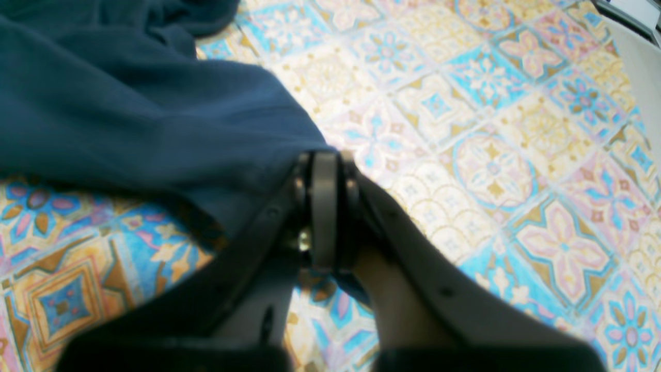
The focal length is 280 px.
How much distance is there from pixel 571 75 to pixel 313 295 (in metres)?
0.421

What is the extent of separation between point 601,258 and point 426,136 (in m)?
0.192

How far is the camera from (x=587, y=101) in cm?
34.3

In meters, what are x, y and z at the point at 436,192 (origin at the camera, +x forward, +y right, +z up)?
(0.265, 0.100, -0.005)

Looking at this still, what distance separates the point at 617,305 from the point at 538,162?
0.141 meters

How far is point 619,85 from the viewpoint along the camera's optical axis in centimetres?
36.4

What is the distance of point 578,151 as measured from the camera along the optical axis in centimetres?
30.7

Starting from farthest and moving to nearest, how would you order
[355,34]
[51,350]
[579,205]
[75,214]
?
[355,34]
[579,205]
[75,214]
[51,350]

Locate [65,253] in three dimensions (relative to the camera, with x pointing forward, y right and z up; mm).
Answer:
(202, -191, -49)

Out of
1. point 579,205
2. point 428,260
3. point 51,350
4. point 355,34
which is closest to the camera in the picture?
point 428,260

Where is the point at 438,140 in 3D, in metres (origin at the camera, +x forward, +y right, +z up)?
(0.292, 0.113, 0.048)

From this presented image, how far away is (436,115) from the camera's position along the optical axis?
0.305 m

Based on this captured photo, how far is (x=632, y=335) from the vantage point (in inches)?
8.93

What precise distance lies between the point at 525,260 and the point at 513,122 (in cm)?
15.7

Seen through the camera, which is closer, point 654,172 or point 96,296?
point 96,296

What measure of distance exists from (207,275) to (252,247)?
0.012 meters

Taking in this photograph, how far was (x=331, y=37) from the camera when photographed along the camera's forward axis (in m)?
0.337

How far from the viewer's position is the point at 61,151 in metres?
0.188

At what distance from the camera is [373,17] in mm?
365

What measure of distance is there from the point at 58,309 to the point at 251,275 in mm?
217

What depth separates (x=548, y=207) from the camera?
270mm

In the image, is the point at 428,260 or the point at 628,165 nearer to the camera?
the point at 428,260

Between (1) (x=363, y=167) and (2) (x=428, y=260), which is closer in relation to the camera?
(2) (x=428, y=260)
